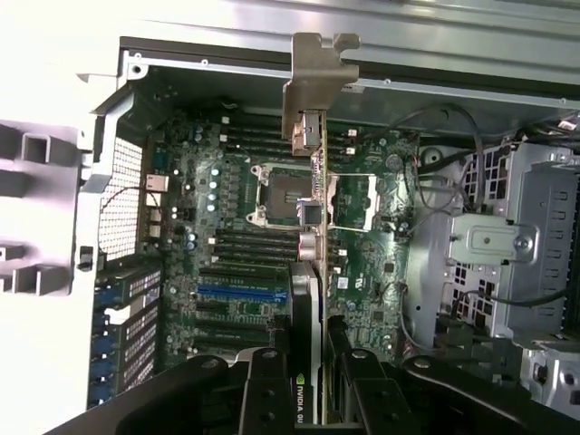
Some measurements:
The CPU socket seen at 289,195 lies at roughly 0.415 meters from the camera.
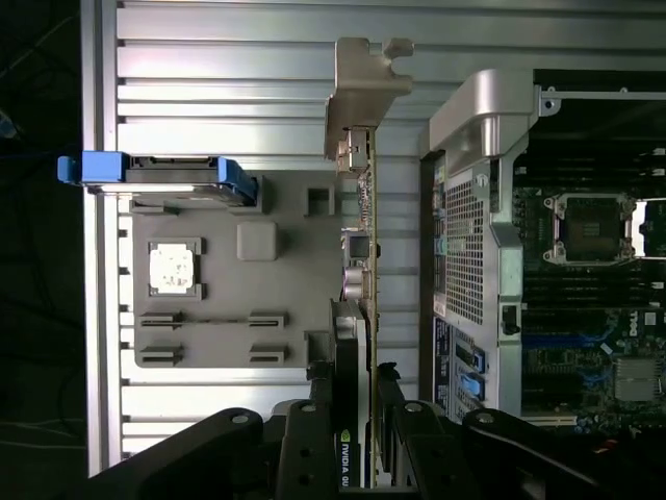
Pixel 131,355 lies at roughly 0.435 meters from the camera.
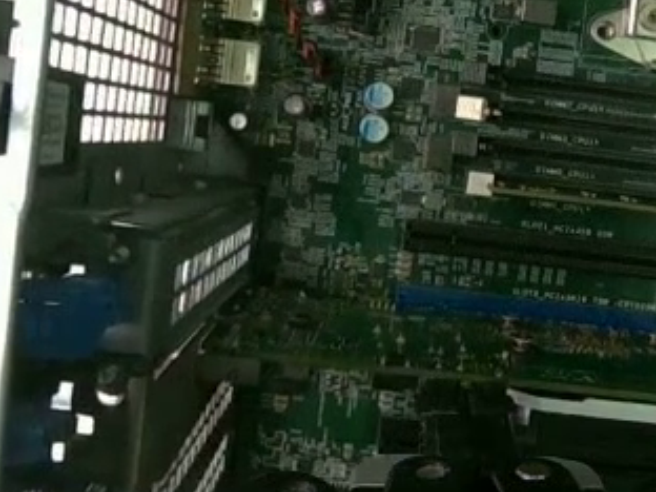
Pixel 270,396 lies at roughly 0.260 meters from the camera.
